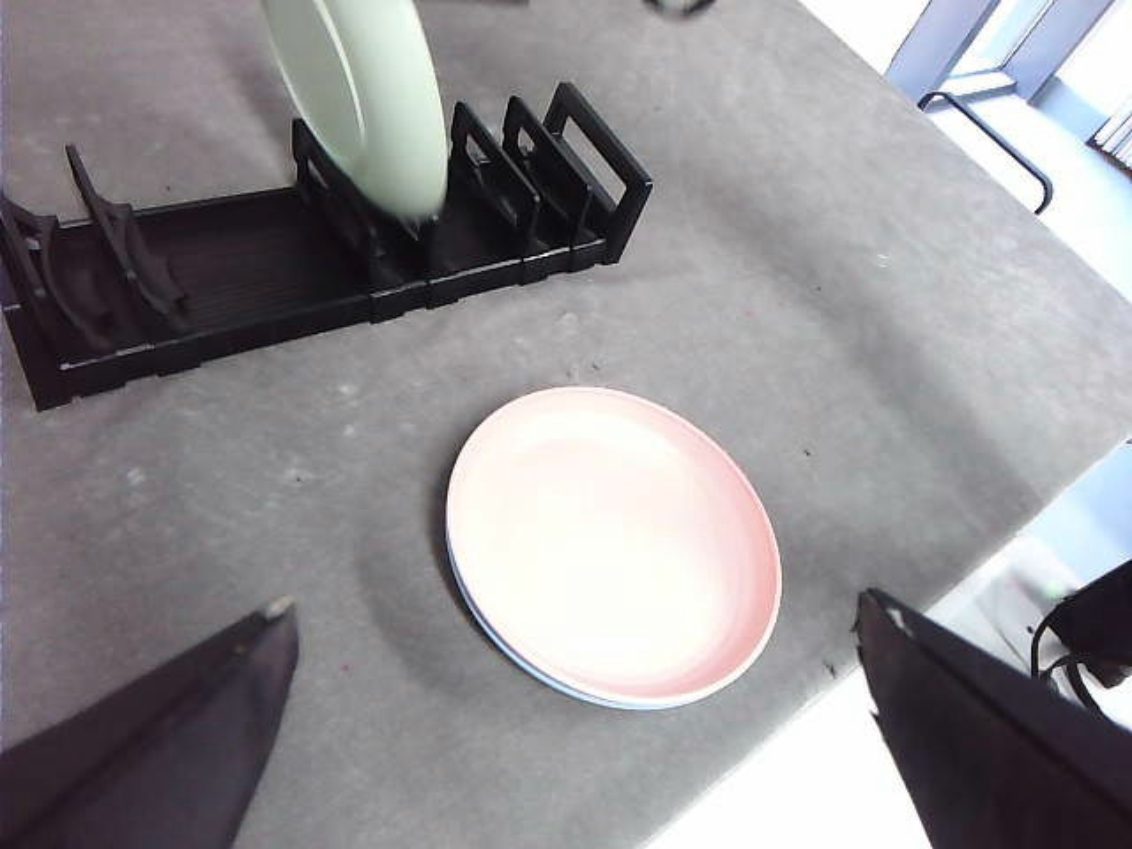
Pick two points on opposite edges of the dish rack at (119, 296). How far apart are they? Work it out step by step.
Actual size ~ 13.3 cm
Opposite edges: (294, 122), (346, 324)
Size in pixels = sqrt((346 - 294)**2 + (324 - 122)**2) = 209 px
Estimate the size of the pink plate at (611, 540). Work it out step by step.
Actual size ~ 20.3 cm
Opposite edges: (462, 449), (761, 648)
Size in pixels = sqrt((761 - 462)**2 + (648 - 449)**2) = 359 px
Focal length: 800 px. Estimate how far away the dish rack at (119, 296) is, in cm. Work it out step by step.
Distance = focal length * actual size / size in pixels = 800 * 13.3 / 209 = 50.9 cm
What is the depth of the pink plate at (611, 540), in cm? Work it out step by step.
Distance = focal length * actual size / size in pixels = 800 * 20.3 / 359 = 45.2 cm
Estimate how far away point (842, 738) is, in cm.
46.5
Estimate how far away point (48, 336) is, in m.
0.409
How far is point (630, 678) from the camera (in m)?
0.435
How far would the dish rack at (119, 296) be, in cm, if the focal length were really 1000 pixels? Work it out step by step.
Distance = focal length * actual size / size in pixels = 1000 * 13.3 / 209 = 63.6 cm
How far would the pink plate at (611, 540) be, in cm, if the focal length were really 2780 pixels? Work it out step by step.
Distance = focal length * actual size / size in pixels = 2780 * 20.3 / 359 = 157.2 cm
